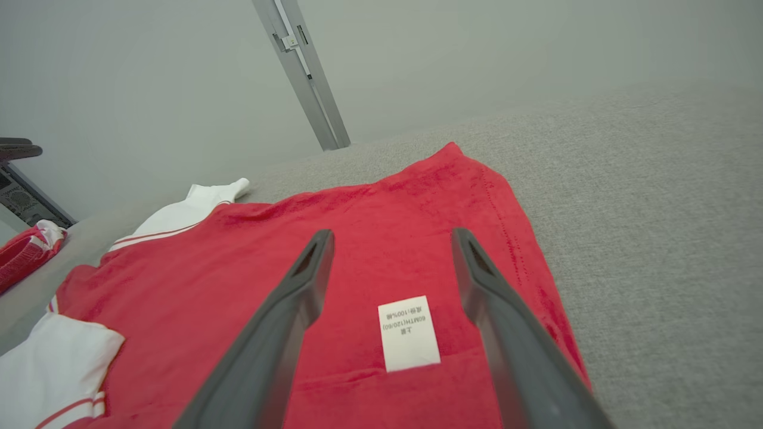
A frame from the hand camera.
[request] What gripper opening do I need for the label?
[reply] That'd be about 27 mm.
